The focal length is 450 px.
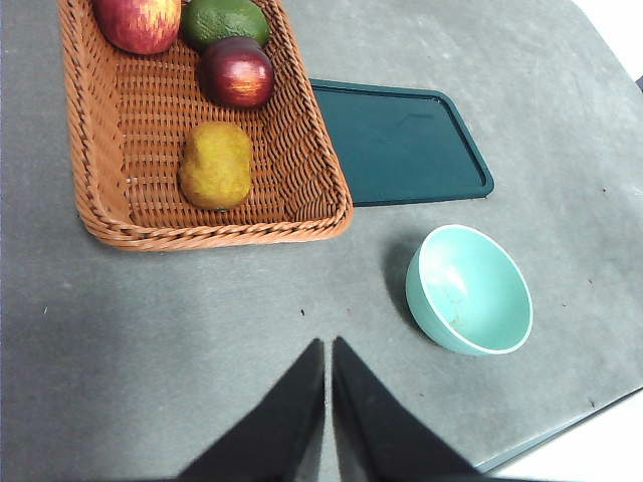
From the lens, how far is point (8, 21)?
1.269 feet

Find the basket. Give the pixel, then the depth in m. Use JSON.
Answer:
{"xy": [101, 151], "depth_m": 0.318}

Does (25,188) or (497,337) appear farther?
(497,337)

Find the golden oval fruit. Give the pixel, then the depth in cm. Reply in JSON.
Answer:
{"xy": [216, 166], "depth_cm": 33.6}

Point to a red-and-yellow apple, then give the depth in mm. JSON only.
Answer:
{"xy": [139, 22], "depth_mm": 373}

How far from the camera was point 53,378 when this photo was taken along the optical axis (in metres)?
0.28

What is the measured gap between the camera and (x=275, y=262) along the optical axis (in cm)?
38.7

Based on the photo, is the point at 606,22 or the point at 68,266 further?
the point at 606,22

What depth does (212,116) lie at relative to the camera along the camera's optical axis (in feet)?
1.38

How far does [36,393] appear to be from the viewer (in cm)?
27.4

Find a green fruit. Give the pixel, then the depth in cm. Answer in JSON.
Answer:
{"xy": [226, 18], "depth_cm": 41.5}

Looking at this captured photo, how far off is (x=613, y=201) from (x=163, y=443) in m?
0.69

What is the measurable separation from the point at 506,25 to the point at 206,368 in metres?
0.81

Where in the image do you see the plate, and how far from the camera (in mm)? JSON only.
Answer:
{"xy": [402, 141], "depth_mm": 537}

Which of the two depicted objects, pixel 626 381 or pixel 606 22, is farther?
pixel 606 22

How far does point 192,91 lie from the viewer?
42.1cm

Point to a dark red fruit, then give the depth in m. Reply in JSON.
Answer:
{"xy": [238, 73], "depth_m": 0.390}

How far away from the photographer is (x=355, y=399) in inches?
3.48

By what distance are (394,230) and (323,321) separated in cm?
13.7

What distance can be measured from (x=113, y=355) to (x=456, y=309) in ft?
1.00

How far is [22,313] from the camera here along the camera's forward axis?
0.29 metres

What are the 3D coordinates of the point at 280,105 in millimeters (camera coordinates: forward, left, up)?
(430, 45, 128)

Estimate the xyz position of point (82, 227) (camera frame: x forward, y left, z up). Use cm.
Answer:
(33.3, 17.8, 1.0)
